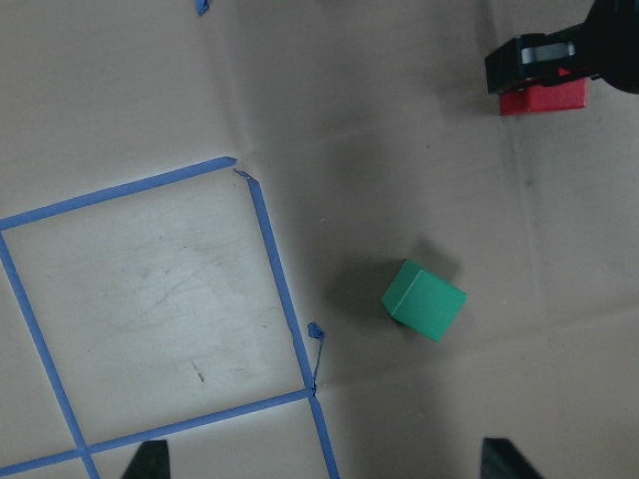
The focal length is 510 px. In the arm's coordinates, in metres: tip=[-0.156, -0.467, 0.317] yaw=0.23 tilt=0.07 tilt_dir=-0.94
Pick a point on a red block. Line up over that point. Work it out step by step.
Red block: pixel (569, 96)
Spot straight below the gripper: (295, 265)
Gap right in the picture ≈ 0.218 m
Gap up in the picture ≈ 0.141 m
Picture right, in the arm's axes = (cos(yaw), sin(yaw)) = (cos(0.23), sin(0.23)) = (0.974, 0.228)
Picture up, in the arm's axes = (-sin(yaw), cos(yaw)) = (-0.228, 0.974)
Move = gap right × picture right + gap up × picture up = 0.218 × (0.974, 0.228) + 0.141 × (-0.228, 0.974) = (0.180, 0.187) m
New position = tip + move = (-0.156, -0.467) + (0.180, 0.187) = (0.024, -0.280) m
Length of the move = √(0.180² + 0.187²) = 0.260 m
Lined up already (within 0.02 m)? 0.260 ≥ 0.02, so no
